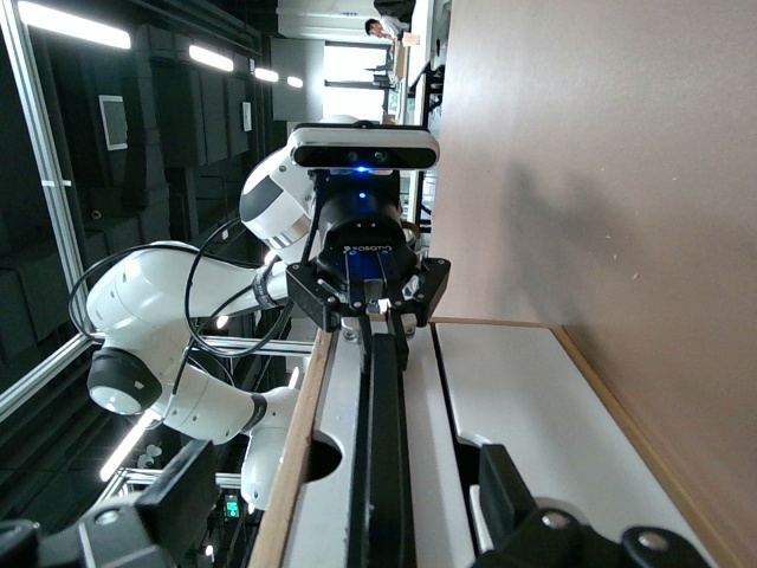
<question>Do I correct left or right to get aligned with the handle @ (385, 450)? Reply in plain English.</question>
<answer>Compared with the jaws, the handle @ (385, 450) is off to the right.</answer>
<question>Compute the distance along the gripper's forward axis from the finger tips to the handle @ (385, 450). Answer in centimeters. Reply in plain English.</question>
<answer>Measured along the approach axis, the fingertips are short of the handle @ (385, 450) by 3.3 cm.</answer>
